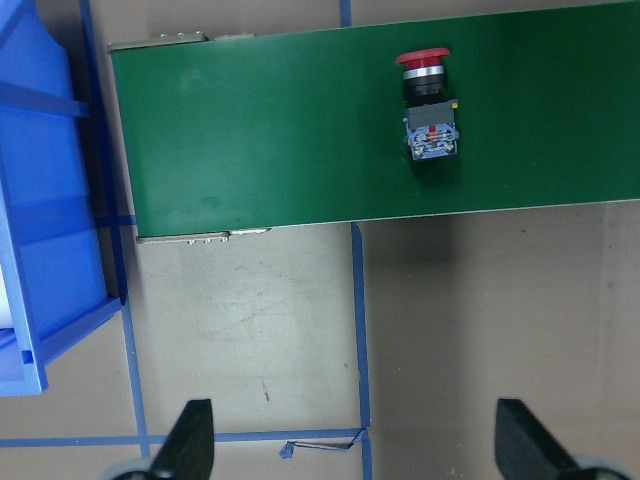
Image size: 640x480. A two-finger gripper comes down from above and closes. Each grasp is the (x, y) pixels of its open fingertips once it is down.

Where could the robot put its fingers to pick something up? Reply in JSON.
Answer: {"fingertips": [[379, 123], [480, 110]]}

